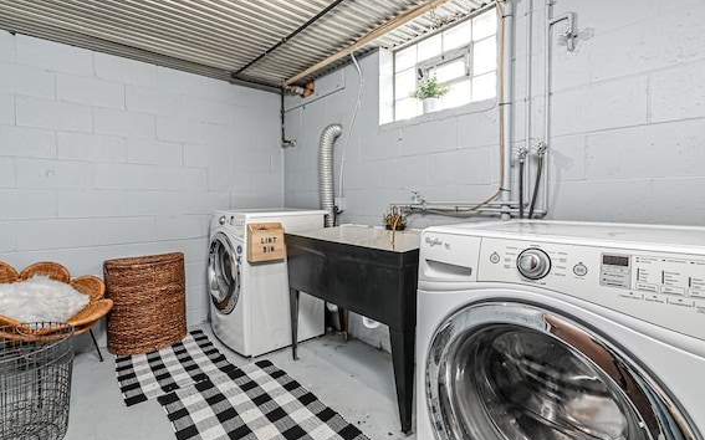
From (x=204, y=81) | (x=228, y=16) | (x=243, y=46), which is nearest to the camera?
(x=228, y=16)

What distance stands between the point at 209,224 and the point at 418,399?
7.89 feet

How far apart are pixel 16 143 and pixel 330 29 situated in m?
2.19

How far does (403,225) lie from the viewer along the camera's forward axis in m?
2.38

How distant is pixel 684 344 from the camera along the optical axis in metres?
0.75

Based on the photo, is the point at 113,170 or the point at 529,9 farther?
the point at 113,170

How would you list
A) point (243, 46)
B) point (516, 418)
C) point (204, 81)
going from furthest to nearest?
1. point (204, 81)
2. point (243, 46)
3. point (516, 418)

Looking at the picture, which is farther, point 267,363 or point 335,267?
point 267,363

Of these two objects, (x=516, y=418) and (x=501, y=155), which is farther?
(x=501, y=155)

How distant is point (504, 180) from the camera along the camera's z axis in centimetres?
190

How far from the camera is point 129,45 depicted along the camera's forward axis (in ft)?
8.12

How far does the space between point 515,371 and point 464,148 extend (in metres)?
1.27

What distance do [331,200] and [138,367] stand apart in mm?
1761

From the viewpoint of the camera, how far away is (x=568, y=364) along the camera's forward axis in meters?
1.12

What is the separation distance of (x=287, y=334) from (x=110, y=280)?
1.29 meters

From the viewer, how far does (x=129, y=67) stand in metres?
2.66

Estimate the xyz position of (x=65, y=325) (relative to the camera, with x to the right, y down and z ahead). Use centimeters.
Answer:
(-149, 54, 177)

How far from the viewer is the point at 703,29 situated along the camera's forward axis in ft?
4.50

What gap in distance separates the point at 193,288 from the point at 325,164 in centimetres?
156

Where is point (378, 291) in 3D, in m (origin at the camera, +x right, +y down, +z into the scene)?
(0.12, 0.34, 1.67)

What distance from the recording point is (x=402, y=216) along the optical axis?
242cm

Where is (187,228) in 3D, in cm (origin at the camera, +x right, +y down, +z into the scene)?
(-141, 7, 296)

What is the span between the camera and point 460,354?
1178mm
